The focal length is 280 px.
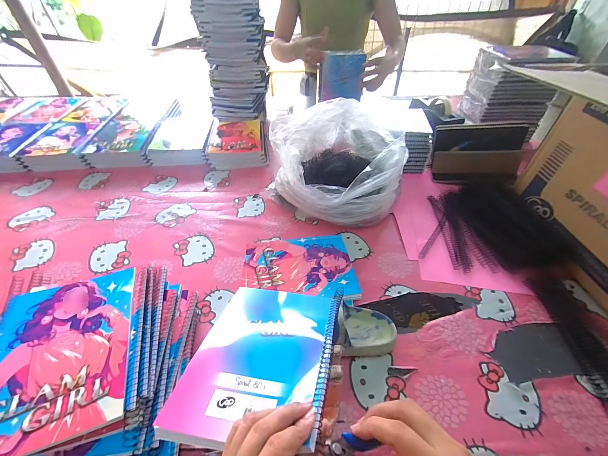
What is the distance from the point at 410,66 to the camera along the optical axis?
1.674m

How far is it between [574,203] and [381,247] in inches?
14.01

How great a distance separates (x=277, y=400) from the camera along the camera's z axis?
26.3 centimetres

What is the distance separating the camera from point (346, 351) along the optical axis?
0.385m

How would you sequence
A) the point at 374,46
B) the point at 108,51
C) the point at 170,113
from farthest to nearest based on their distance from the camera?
the point at 108,51 > the point at 374,46 > the point at 170,113

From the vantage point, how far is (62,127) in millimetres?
850

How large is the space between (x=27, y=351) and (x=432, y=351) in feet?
1.718

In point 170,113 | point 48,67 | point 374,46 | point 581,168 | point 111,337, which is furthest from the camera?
point 374,46

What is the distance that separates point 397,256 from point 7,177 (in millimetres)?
1011

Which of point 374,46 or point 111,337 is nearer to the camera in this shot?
point 111,337

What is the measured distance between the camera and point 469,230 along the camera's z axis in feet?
1.948

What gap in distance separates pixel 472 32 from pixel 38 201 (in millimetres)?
2104

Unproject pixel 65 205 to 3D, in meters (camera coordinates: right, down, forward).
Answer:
(-0.581, -0.054, 0.674)

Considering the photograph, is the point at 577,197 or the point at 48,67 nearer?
the point at 577,197

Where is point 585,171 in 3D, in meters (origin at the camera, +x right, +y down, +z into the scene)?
(0.505, -0.101, 0.497)

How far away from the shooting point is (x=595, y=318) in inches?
17.92

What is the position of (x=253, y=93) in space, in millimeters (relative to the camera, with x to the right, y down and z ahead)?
(-169, -454, 932)

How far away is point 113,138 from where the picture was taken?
31.53 inches

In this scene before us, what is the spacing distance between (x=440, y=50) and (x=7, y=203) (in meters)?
2.044

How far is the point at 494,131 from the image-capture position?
674mm

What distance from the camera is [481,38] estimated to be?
1592 mm

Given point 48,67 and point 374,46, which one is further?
point 374,46

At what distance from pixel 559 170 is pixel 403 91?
1453 mm
